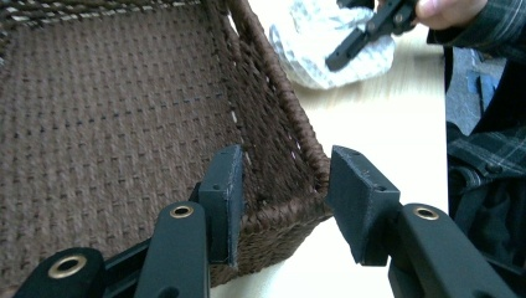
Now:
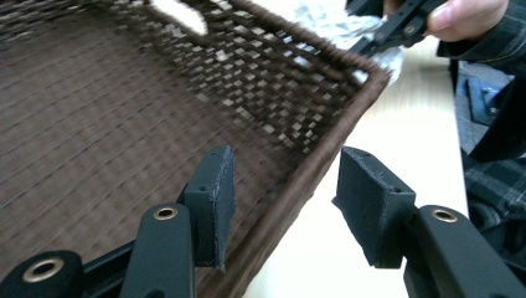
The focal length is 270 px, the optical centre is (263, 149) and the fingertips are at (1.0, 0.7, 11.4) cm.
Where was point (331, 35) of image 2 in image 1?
[326, 28]
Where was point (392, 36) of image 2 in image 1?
[383, 26]
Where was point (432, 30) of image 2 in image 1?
[420, 18]
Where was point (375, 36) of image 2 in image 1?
[366, 27]
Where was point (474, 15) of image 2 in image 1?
[459, 1]
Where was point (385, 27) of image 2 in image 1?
[375, 18]
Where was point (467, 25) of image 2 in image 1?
[453, 12]
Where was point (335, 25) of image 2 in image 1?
[329, 18]
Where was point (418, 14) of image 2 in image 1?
[406, 3]
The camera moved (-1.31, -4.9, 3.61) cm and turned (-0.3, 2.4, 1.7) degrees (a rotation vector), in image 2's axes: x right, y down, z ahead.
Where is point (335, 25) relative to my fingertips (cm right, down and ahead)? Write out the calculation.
Match in image 1: (329, 18)
Lens distortion: small
Corrected for the turn = (329, 18) rotated by (0.3, -2.4, -1.7) degrees = (313, 16)
Parallax in x = 313 − 335 = -22 px
Pixels from centre = 313 − 263 = 50 px
Depth = (focal length × move right − pixels from centre × move ahead) ÷ parallax = (270 × (-1.31) − 50 × 3.61) ÷ (-22) = (-353.7 − 180.5) ÷ (-22) = -534.2 ÷ (-22) = 24.3 cm
Right of the camera = (x − centre x) × depth ÷ focal length = (335 − 263) × 24.3 ÷ 270 = 6.5 cm
Down from the camera = (y − centre y) × depth ÷ focal length = (25 − 149) × 24.3 ÷ 270 = -11.2 cm
From the fingertips = (right, down, depth) − fingertips = (6.5, -11.2, 24.3) − (1.0, 0.7, 11.4) = (5.5, -11.9, 12.9) cm
Would the fingertips close on that exact spot? no
